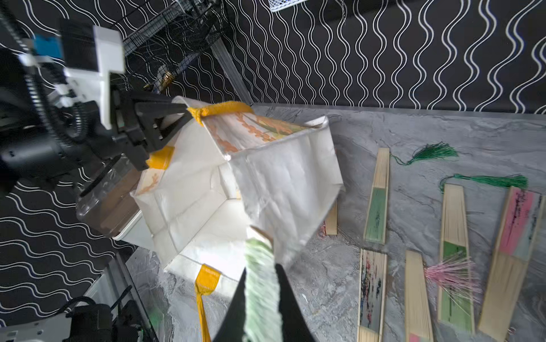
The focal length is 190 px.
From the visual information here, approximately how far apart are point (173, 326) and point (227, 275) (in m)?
0.232

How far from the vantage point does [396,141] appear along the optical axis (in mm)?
451

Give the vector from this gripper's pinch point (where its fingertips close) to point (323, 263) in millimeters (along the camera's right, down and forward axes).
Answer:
(108, 118, 269)

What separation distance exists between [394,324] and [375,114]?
44.9 centimetres

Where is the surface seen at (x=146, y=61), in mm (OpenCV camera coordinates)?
(-369, -306, 589)

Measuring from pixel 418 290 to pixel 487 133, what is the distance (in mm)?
326

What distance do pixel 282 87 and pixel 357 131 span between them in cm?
30.8

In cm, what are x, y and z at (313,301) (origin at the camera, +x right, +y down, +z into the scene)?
(8.3, 21.9, 33.6)

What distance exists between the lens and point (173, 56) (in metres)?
0.643

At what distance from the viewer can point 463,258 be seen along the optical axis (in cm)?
28.1

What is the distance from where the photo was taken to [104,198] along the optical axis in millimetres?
439

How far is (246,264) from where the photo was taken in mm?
81

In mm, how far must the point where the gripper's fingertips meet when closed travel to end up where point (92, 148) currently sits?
270

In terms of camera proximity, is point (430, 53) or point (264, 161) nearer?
point (264, 161)

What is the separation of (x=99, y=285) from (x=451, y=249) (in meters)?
0.883

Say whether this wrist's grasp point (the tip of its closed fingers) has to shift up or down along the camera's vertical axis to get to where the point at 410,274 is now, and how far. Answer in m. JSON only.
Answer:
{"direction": "down", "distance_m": 0.103}

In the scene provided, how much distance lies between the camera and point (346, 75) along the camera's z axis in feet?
1.763

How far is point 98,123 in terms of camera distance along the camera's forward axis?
0.762ft

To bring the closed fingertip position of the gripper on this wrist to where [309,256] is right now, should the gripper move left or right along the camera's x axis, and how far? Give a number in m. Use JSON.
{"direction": "right", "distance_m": 0.087}

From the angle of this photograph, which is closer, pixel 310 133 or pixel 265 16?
pixel 310 133

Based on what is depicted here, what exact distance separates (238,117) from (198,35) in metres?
0.466

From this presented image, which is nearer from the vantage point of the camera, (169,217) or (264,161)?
(264,161)

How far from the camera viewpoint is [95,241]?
0.585 metres

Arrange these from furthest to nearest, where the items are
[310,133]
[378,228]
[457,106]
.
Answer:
[457,106] > [378,228] > [310,133]

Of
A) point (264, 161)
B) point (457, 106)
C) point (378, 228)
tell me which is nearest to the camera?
point (264, 161)

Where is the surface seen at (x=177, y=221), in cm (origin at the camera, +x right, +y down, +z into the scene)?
(-17.6, 9.7, 37.8)

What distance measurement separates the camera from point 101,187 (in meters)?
0.464
